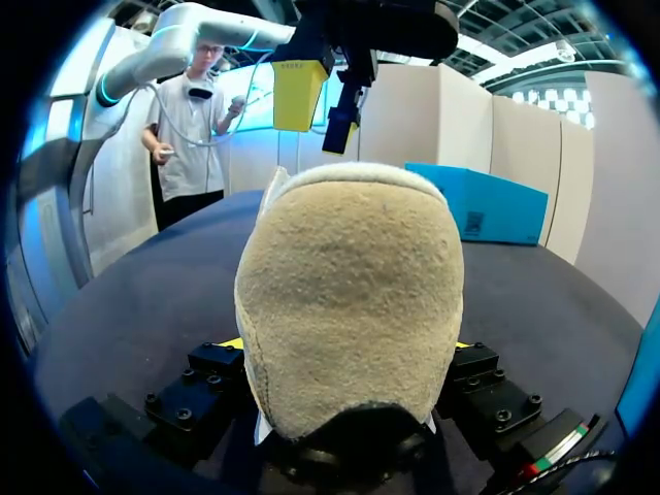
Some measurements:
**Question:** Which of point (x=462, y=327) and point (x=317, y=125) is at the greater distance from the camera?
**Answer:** Point (x=317, y=125)

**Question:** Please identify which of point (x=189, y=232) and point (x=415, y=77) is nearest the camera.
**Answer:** Point (x=189, y=232)

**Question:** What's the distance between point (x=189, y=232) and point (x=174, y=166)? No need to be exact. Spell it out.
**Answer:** Seven hundred six millimetres

